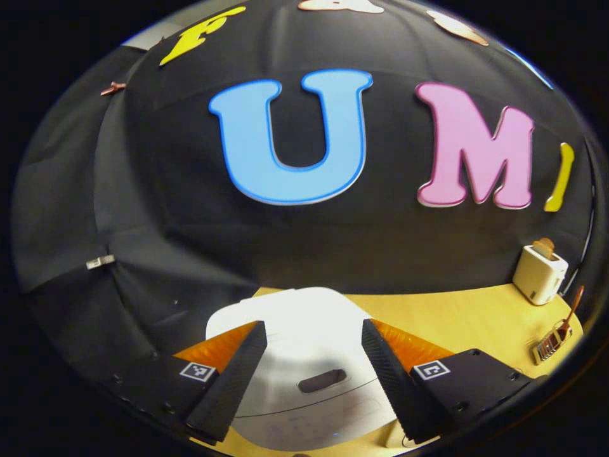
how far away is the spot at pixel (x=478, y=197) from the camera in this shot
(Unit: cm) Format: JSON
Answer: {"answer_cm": 31.7}
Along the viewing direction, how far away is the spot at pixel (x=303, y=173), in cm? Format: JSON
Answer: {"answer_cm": 37.4}
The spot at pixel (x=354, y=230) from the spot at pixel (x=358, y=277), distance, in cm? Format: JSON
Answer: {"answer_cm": 16.2}
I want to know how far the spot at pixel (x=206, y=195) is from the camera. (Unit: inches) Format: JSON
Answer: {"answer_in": 17.3}
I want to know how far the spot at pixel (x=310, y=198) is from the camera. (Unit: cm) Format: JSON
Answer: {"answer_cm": 39.7}
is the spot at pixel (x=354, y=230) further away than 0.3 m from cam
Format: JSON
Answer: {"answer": true}
